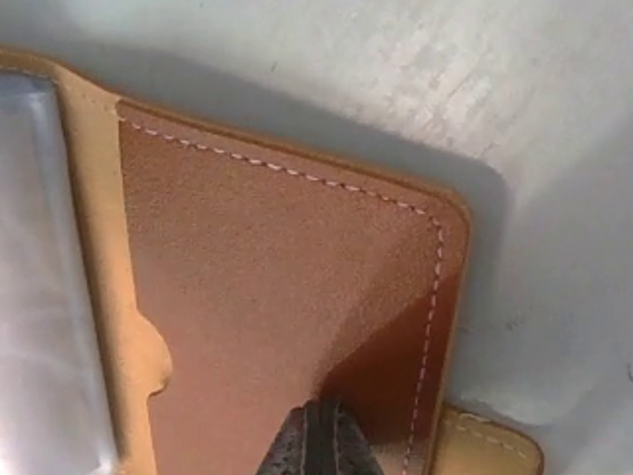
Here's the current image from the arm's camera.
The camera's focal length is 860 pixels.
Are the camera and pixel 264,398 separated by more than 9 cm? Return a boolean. True
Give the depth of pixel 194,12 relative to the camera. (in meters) 0.128 m
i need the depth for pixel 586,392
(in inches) 4.9 in
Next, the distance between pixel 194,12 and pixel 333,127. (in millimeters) 26 mm
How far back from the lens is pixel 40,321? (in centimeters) 16.2 cm
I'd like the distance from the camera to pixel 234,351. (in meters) 0.154 m
